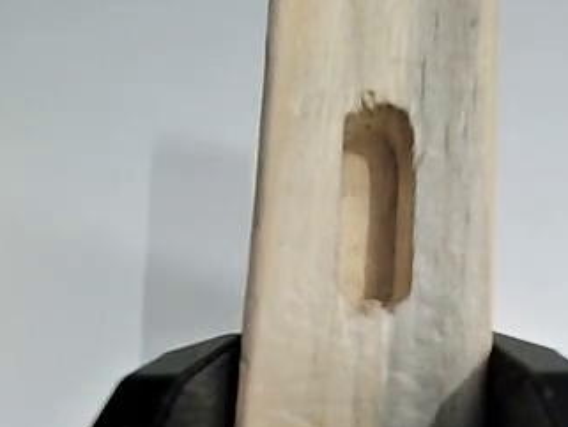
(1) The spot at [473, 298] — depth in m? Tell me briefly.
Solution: Roughly 0.084m.
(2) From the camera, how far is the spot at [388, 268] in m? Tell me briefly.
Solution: Roughly 0.093m.
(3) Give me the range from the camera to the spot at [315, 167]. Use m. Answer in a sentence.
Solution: It's roughly 0.094m from the lens.
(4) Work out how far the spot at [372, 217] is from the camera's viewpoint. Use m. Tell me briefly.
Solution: 0.097m from the camera.
